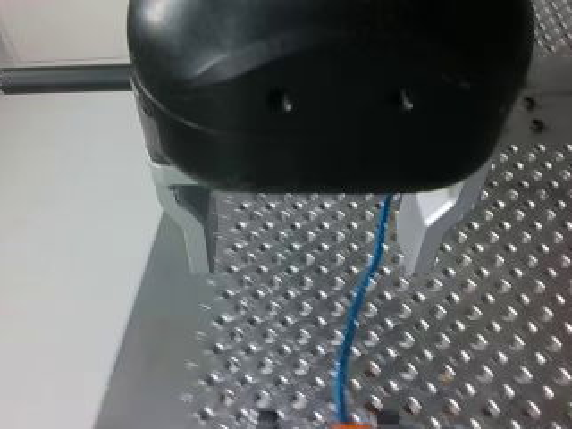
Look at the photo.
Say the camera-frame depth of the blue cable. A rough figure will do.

31 cm

